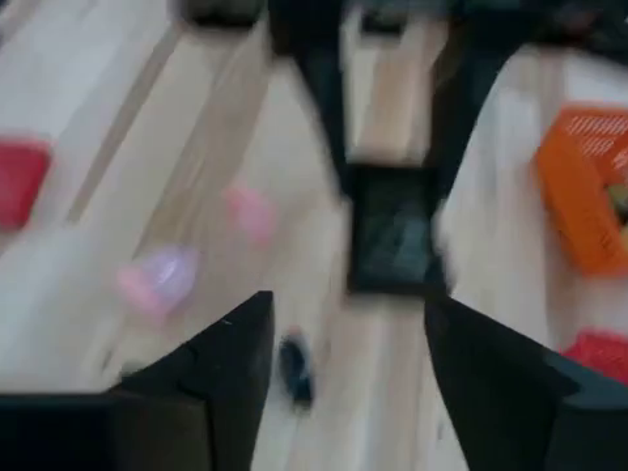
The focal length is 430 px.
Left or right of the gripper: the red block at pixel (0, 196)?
left

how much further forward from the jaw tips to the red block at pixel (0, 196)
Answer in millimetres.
about 162 mm

